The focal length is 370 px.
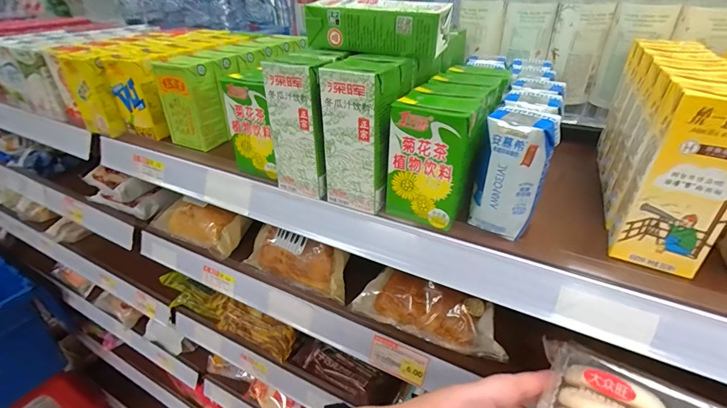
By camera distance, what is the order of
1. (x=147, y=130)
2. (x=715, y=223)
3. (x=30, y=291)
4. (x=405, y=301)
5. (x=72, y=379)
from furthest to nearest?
1. (x=72, y=379)
2. (x=30, y=291)
3. (x=147, y=130)
4. (x=405, y=301)
5. (x=715, y=223)

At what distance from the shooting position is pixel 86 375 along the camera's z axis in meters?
1.500

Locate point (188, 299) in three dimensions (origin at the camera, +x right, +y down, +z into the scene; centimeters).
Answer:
(-34.4, 18.7, 73.2)

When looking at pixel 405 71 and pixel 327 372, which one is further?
pixel 327 372

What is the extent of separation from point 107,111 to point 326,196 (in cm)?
38.9

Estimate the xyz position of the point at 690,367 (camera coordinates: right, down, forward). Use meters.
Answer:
(0.228, 0.114, 0.261)

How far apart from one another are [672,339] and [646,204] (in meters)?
0.097

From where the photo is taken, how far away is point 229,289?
1.828ft

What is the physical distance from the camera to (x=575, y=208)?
0.551m

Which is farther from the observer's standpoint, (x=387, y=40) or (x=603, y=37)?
(x=603, y=37)

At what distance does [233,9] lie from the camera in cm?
70.3

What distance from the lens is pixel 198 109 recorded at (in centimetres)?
45.5

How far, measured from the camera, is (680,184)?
262 mm

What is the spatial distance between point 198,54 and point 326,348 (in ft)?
1.589

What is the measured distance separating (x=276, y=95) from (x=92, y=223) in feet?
2.033

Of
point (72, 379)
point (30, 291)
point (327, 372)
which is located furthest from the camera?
point (72, 379)

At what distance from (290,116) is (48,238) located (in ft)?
3.192

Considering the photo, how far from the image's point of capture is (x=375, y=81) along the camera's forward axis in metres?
0.295

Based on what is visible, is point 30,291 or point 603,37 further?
point 30,291

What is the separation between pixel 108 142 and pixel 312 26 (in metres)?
0.357

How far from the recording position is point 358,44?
35.4cm

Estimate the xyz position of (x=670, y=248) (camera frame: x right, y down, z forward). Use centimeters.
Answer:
(23.0, 3.3, 27.9)

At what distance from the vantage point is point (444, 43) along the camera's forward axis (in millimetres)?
357
